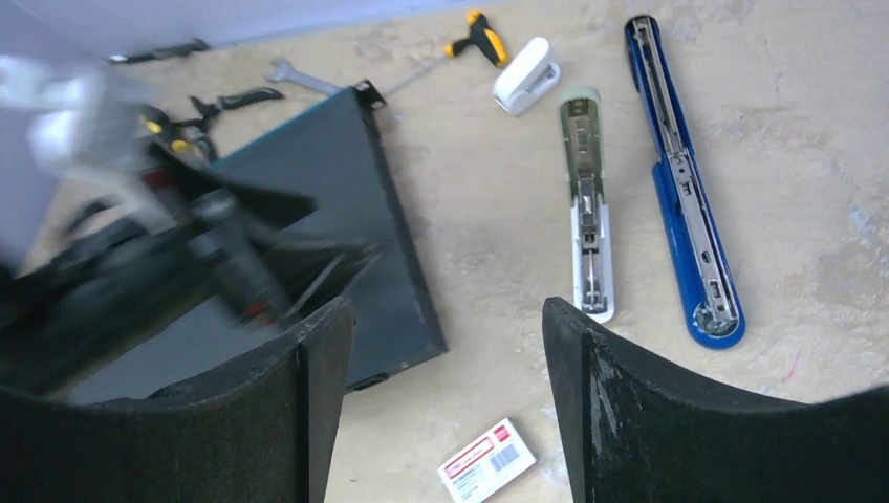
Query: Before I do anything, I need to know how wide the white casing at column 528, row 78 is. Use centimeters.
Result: The white casing at column 528, row 78: about 4.4 cm.
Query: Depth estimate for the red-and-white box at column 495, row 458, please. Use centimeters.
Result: Close to 33.7 cm.
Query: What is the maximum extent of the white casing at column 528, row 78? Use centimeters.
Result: Best guess, 6.5 cm.
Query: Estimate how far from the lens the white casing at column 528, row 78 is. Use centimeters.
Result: Looks like 41.1 cm.
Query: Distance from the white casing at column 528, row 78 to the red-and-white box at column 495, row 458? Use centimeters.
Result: 32.3 cm
